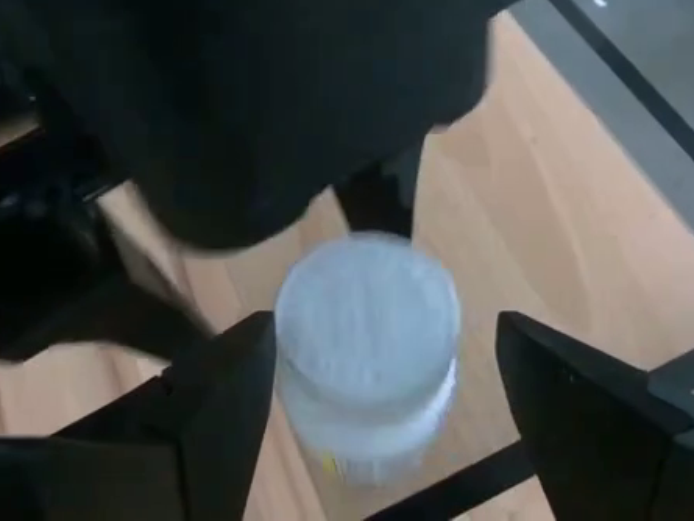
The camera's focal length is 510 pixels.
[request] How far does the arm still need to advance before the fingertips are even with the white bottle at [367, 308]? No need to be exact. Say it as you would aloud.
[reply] one centimetre
